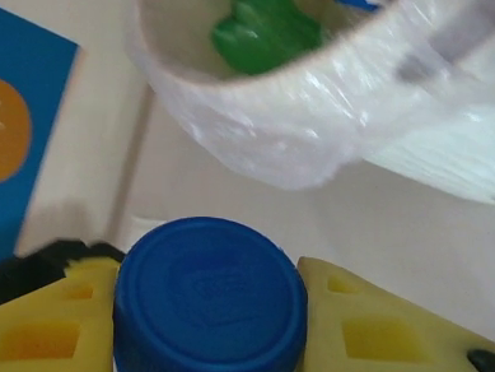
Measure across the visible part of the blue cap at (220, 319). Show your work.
Physical size ≈ 2.8 cm
Edges: (115, 319), (306, 319)
Size in the image = 306 − 115 = 191 px
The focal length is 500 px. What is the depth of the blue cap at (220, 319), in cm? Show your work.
Distance = focal length × physical size ÷ size in the image = 500 × 2.8 ÷ 191 = 7.3 cm
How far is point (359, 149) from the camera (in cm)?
24.9
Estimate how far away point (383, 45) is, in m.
0.177
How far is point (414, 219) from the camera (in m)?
0.445
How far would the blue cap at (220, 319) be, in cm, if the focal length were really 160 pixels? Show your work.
Distance = focal length × physical size ÷ size in the image = 160 × 2.8 ÷ 191 = 2.3 cm
